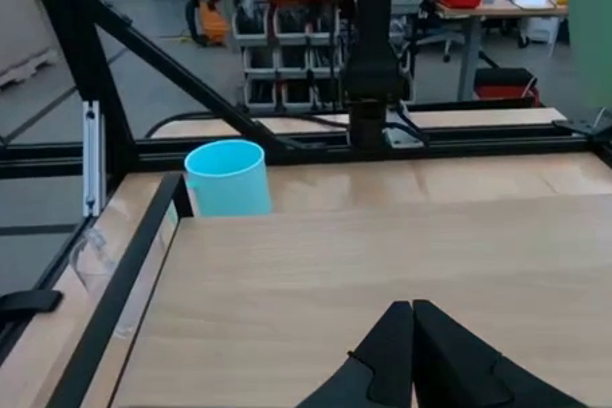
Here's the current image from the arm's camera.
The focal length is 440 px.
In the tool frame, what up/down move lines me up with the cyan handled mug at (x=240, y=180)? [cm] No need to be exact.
4 centimeters down.
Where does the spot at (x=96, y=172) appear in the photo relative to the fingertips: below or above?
Above.
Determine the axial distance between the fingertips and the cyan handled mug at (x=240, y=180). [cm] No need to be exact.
36 centimeters.
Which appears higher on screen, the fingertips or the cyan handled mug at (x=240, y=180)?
The cyan handled mug at (x=240, y=180).
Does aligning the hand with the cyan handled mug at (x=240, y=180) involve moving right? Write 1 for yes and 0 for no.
0
